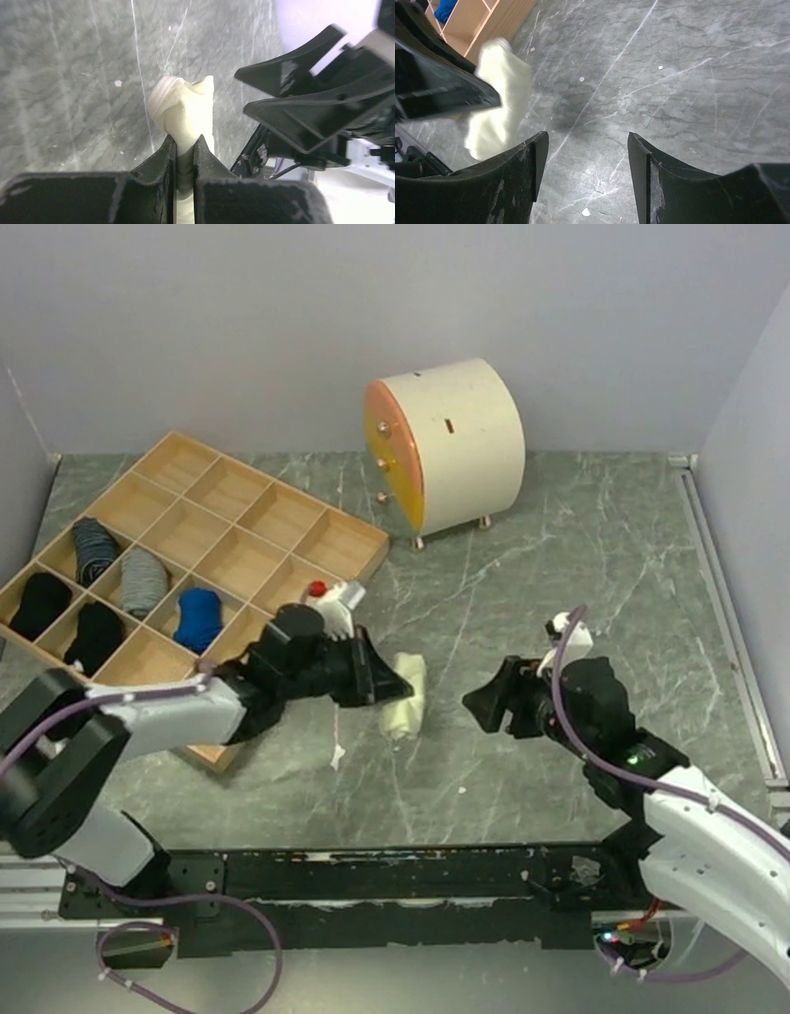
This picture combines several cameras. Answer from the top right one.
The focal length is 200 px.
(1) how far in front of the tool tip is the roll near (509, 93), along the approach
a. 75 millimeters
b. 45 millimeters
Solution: b
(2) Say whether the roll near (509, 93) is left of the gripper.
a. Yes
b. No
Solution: a
